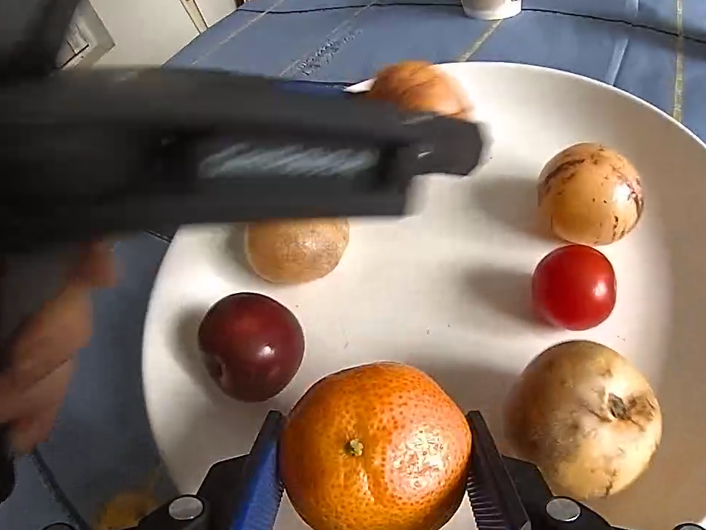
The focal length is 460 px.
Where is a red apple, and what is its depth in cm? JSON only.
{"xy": [248, 339], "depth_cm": 14.9}
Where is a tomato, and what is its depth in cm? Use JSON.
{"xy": [572, 288], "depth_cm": 14.1}
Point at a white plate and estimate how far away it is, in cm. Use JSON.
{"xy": [429, 288], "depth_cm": 18.5}
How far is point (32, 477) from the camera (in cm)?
19.7
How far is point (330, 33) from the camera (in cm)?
38.5
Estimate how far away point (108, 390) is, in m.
0.214
